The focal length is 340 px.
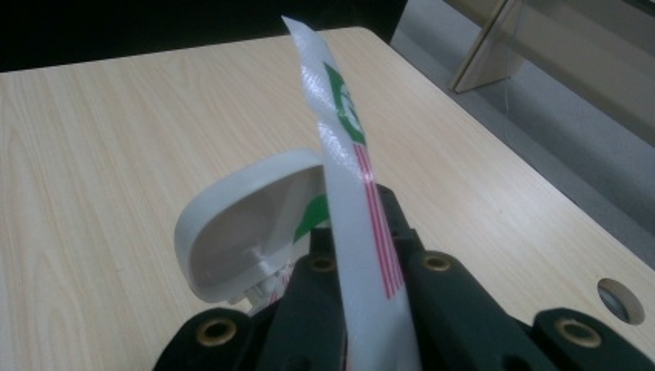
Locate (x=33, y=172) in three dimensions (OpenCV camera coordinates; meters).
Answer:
(-0.261, -0.012, 0.296)

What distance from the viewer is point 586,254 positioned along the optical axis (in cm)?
38.4

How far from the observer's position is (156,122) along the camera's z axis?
361mm

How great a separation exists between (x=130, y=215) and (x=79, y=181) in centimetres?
6.0

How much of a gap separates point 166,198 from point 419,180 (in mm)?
272

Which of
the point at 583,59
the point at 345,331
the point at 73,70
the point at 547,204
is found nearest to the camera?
the point at 345,331

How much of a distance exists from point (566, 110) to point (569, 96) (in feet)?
0.661

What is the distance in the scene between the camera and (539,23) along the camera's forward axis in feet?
4.762

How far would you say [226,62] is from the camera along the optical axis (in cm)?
45.2

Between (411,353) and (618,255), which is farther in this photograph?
(618,255)

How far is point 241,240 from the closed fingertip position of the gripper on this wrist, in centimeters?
5.5

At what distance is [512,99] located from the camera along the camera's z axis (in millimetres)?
1997

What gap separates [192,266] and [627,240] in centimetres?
194.8

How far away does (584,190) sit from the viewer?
5.330ft

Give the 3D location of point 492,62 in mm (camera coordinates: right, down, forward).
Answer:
(900, -670, 1821)

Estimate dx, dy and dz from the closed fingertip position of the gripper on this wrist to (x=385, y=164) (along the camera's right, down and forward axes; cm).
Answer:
(6.0, -3.1, 28.7)

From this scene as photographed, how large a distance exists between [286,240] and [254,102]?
0.924ft

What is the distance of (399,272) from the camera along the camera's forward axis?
72 mm

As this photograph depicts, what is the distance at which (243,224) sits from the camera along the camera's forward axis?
0.426 feet

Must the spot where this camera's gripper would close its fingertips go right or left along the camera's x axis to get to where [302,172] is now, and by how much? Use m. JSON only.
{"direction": "left", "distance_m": 0.018}

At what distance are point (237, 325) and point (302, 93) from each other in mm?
414

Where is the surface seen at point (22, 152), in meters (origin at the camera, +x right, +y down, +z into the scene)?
(-0.279, -0.030, 0.305)

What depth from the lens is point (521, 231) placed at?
0.383m

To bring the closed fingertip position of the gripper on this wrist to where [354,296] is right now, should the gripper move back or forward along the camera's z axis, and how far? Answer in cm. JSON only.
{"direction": "back", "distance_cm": 4.7}

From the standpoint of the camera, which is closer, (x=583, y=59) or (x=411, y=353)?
(x=411, y=353)

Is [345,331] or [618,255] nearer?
[345,331]

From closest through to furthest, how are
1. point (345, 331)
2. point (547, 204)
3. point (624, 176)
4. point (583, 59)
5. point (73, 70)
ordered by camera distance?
1. point (345, 331)
2. point (73, 70)
3. point (547, 204)
4. point (583, 59)
5. point (624, 176)
